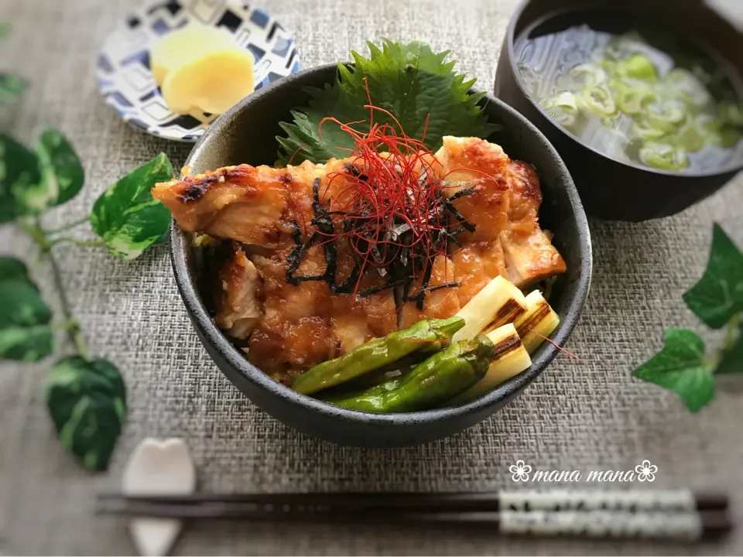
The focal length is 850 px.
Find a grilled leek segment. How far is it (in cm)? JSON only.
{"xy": [500, 363], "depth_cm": 28.3}
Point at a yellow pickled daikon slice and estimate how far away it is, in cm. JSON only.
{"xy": [210, 82], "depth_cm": 40.1}
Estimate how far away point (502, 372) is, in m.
0.284
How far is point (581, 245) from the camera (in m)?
0.307
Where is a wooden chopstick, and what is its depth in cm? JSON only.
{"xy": [408, 516], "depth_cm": 30.5}
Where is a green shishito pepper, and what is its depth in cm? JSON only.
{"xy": [378, 354], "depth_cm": 29.0}
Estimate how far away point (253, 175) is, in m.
0.296
